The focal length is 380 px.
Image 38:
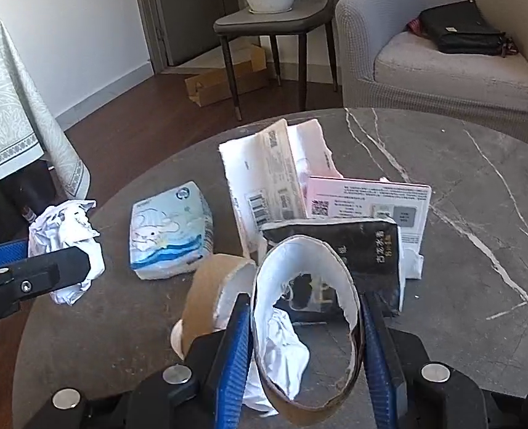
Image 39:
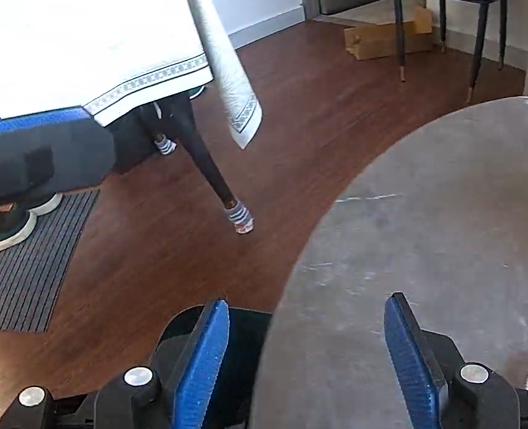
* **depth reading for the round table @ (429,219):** 192 mm
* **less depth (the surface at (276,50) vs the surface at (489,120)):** the surface at (489,120)
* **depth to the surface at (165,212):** 1078 mm
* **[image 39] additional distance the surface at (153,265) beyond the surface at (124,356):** 178 mm
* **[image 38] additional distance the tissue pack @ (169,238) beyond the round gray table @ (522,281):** 62 mm
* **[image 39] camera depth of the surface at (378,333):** 154 mm
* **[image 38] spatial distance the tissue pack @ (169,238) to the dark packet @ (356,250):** 132 mm
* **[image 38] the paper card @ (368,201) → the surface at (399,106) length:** 889 mm
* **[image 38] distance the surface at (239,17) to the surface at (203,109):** 508 mm
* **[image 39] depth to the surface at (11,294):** 966 mm
